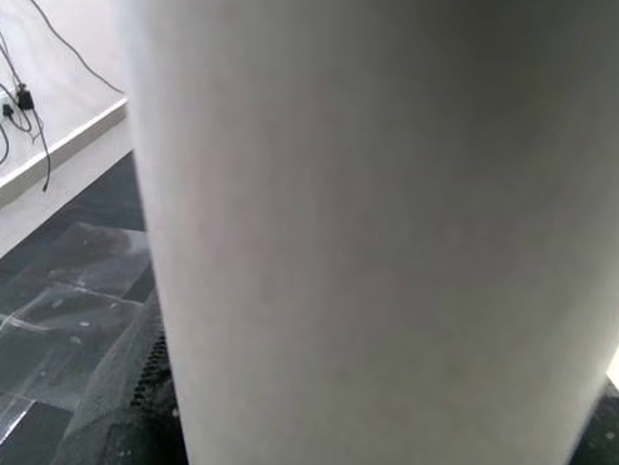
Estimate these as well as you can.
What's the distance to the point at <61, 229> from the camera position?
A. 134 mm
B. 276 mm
B. 276 mm
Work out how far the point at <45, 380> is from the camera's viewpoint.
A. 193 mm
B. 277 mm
A. 193 mm
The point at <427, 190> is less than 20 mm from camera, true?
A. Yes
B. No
B. No
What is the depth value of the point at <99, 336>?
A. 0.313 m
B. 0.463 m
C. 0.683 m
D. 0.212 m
D. 0.212 m
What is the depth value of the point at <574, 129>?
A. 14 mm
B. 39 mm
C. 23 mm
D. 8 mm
B. 39 mm
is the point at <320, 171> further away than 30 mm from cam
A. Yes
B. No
A. Yes
